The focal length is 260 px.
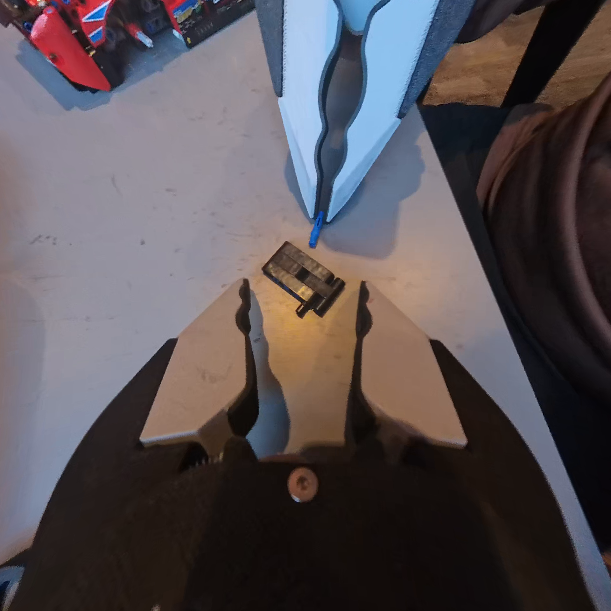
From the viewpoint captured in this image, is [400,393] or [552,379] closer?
[400,393]

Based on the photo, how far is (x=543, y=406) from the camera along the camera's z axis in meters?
0.215

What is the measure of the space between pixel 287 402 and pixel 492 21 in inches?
12.06

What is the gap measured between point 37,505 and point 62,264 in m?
0.137

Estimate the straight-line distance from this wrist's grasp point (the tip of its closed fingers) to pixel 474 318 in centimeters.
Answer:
10.3

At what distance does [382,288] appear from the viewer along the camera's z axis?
0.519ft

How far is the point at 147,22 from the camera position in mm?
211

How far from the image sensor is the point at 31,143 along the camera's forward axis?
0.642 feet

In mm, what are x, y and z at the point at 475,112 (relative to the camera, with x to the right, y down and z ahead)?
(202, -229, 304)

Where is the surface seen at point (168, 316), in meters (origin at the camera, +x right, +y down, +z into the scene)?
(-0.084, 0.007, 0.157)

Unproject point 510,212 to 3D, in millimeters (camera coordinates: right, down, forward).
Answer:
(192, -87, 240)

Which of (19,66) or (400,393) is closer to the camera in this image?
(400,393)

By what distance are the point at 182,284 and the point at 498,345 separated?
19.2 centimetres

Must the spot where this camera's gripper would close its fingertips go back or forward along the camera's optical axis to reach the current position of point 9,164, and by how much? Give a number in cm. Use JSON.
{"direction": "forward", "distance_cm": 3.9}

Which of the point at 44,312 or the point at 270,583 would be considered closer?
the point at 270,583

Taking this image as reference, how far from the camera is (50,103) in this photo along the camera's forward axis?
0.676 feet

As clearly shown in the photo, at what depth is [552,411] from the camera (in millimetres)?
215

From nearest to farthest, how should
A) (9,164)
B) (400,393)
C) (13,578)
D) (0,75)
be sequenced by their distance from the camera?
(400,393) → (13,578) → (9,164) → (0,75)

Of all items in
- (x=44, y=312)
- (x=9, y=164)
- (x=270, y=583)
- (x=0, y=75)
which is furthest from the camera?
(x=0, y=75)

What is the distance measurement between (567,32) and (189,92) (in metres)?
0.422

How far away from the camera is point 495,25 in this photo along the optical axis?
0.193 m

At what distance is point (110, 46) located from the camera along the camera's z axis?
0.204 meters

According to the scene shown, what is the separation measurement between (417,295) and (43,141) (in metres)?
0.297

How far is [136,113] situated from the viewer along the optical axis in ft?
0.660

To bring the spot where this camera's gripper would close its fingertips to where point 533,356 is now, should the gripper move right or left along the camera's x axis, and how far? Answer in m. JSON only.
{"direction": "right", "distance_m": 0.201}

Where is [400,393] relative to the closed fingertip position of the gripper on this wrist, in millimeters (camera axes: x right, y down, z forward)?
(27, 40, -80)

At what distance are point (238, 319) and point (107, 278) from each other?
0.122 meters
